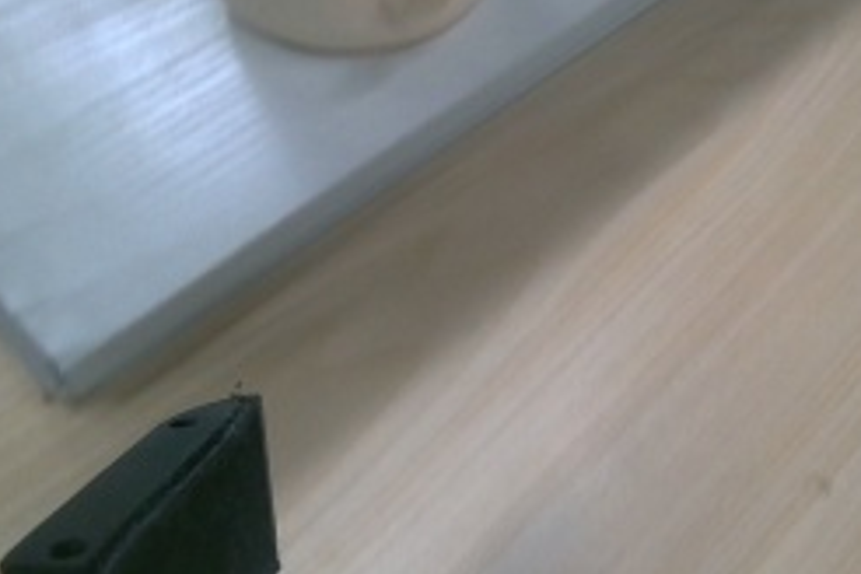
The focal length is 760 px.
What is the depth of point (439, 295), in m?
0.188
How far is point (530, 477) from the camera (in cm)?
16.5
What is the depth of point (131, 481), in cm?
7.5
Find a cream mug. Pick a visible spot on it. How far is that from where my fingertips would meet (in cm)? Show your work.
Where the fingertips would meet: pixel (565, 435), depth ≈ 11.4 cm
Cream mug: pixel (327, 8), depth ≈ 20.8 cm
Ahead = object depth - fingertip depth = 20.8 - 11.4 = 9.4 cm
Right of the fingertips ≈ -5.7 cm
Down from the fingertips ≈ -11.1 cm
Straight-line distance = √(ahead² + right² + down²) = √(9.4² + (-5.7)² + (-11.1)²) = 15.6 cm
